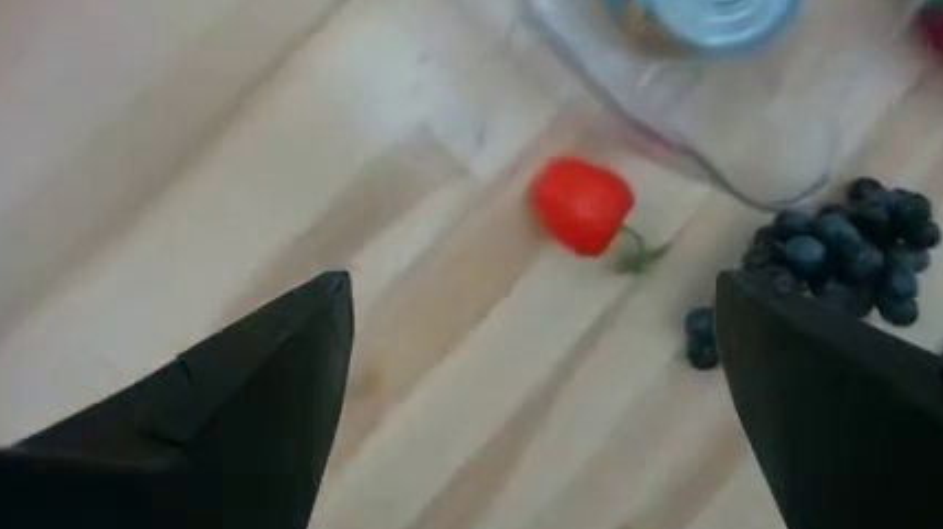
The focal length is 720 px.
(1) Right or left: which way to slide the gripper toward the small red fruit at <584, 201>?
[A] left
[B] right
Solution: B
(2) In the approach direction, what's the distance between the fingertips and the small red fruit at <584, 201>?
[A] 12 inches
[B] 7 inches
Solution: B
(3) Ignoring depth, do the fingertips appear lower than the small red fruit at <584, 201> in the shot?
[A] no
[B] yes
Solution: B
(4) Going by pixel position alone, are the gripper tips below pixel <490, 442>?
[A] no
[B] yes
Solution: A
